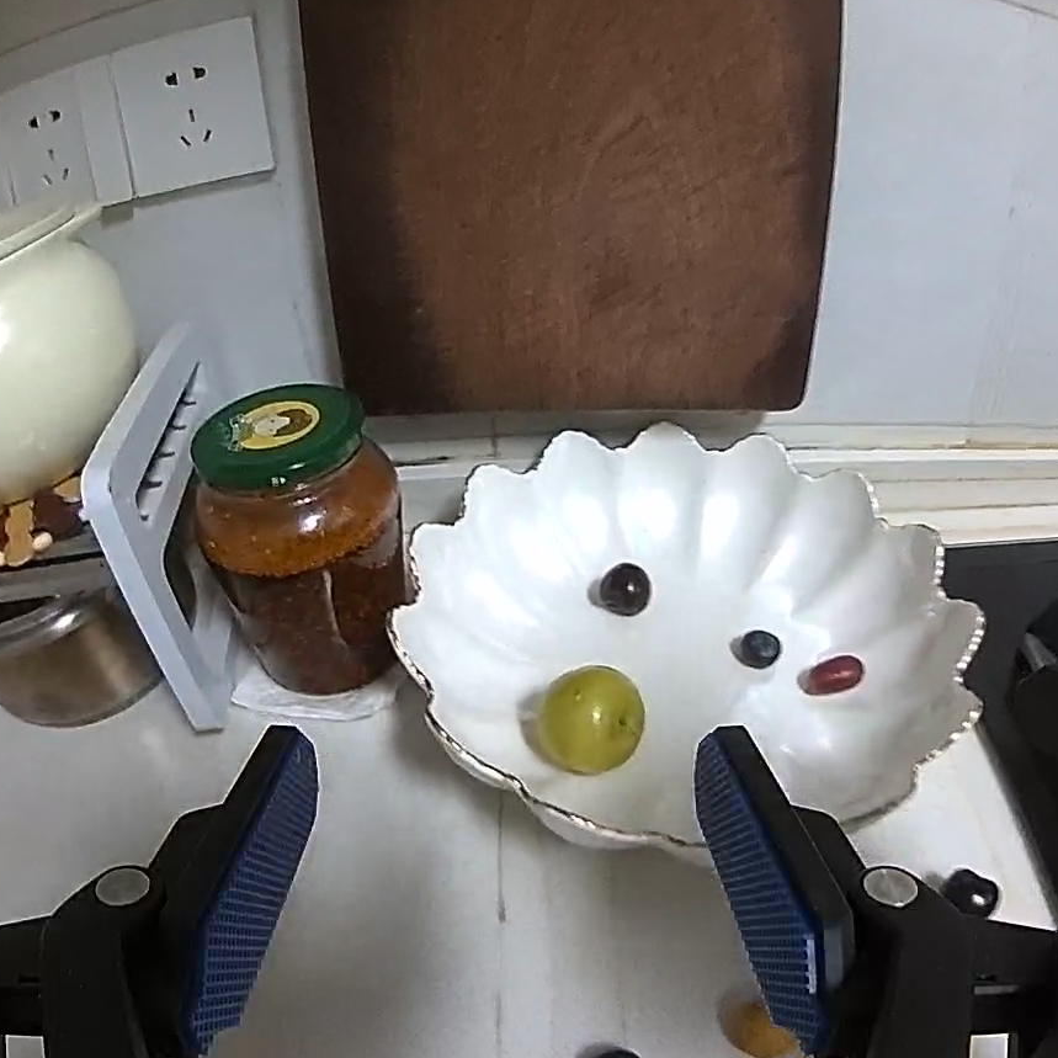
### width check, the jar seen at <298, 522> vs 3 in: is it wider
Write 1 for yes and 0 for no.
1

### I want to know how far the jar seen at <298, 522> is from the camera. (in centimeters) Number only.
32.4

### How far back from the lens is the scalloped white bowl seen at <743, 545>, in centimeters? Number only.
44.6

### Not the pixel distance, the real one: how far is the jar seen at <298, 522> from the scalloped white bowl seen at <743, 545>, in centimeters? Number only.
26.5

